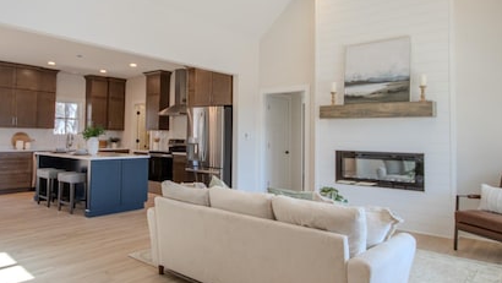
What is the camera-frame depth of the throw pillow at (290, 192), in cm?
293.8
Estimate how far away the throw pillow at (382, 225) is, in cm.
244.3
